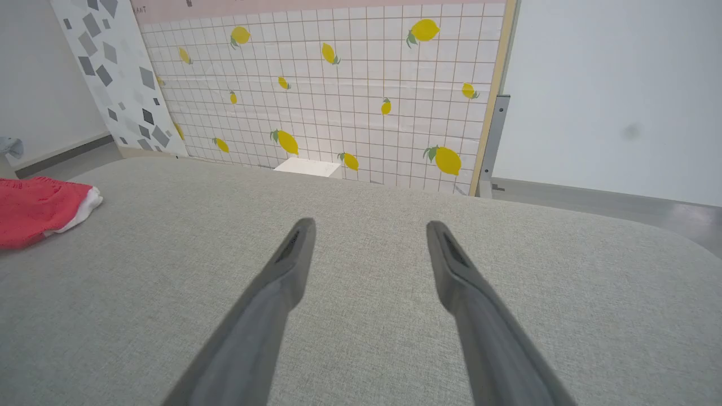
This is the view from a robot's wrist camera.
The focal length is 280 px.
the spot at 138,299 camera range: 255 millimetres
the spot at 165,85 camera range: 1025 millimetres
depth reading for the spot at 121,327: 232 millimetres
farther target (the spot at 155,331, the spot at 101,233): The spot at 101,233
the spot at 587,208 depth value: 883 millimetres
